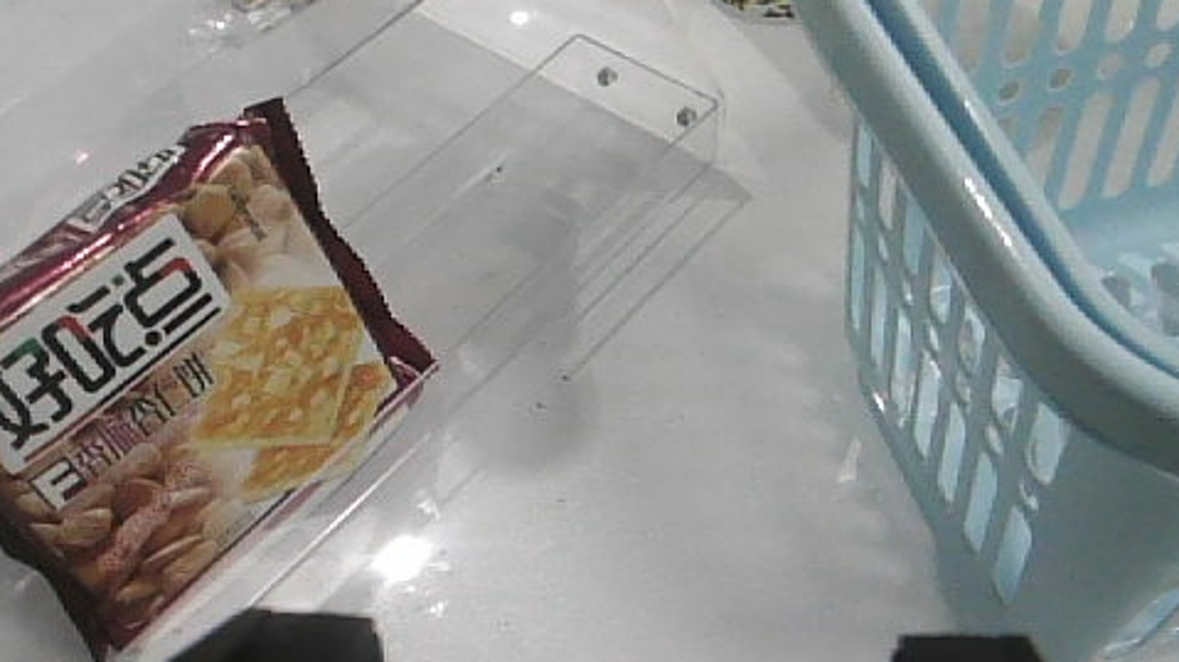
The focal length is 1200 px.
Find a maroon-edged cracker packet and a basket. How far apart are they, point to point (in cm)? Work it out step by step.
Maroon-edged cracker packet: at (188, 358), depth ≈ 36.2 cm
Basket: at (1140, 259), depth ≈ 48.1 cm
Difference in the image plane ≈ 33.6 cm
Depth difference = 48.1 - 36.2 = 11.9 cm
Distance = √(difference in the image plane² + depth difference²) = √(33.6² + 11.9²) = 35.6 cm
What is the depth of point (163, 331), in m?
0.354
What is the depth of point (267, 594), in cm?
41.2
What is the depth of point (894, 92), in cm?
28.1
